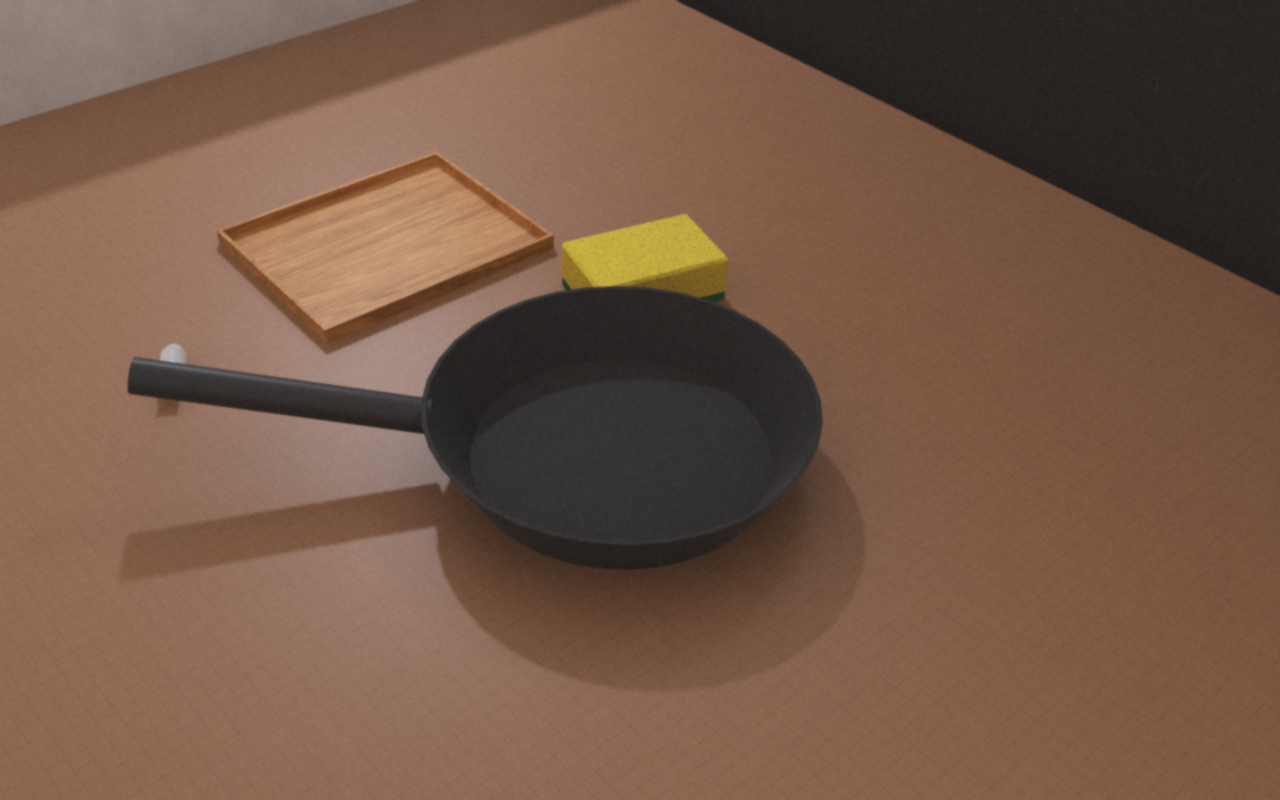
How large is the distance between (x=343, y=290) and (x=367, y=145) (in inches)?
8.39

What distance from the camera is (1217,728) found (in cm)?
70.0

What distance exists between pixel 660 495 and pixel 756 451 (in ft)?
0.240

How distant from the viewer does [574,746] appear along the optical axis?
0.679 meters

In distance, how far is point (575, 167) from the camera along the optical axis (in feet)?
3.661

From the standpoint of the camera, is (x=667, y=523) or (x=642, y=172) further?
(x=642, y=172)

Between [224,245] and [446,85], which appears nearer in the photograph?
[224,245]

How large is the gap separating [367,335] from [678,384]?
218 millimetres

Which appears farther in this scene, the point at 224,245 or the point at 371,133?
the point at 371,133

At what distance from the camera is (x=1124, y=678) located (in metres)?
0.724

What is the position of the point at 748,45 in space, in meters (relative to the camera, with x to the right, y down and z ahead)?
(0.104, -0.339, 1.303)

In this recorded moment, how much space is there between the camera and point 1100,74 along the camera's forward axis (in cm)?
108.0

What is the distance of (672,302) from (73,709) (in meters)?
0.437

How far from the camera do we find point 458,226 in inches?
40.80

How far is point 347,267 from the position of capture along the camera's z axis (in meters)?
0.990

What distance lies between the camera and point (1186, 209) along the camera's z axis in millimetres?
1071

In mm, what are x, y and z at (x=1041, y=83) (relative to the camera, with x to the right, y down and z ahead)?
(332, -262, 1126)

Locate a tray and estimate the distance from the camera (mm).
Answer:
(383, 244), 1014 mm
